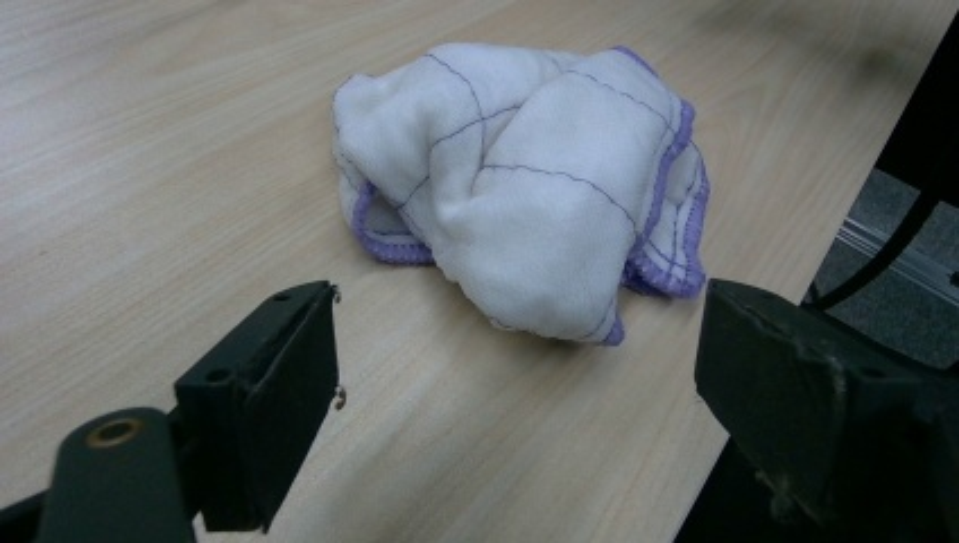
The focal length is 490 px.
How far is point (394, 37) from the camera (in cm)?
23.0
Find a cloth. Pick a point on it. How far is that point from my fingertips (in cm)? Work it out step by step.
Where the fingertips would meet: at (521, 304), depth: about 11.4 cm
Cloth: at (523, 182), depth: about 13.2 cm
Ahead = object depth - fingertip depth = 13.2 - 11.4 = 1.8 cm
Right of the fingertips: about 0.2 cm
Down from the fingertips: about -3.1 cm
Total distance = sqrt(ahead^2 + right^2 + down^2) = sqrt(1.8^2 + 0.2^2 + (-3.1)^2) = 3.6 cm
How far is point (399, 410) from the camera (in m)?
0.132
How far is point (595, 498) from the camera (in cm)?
12.6
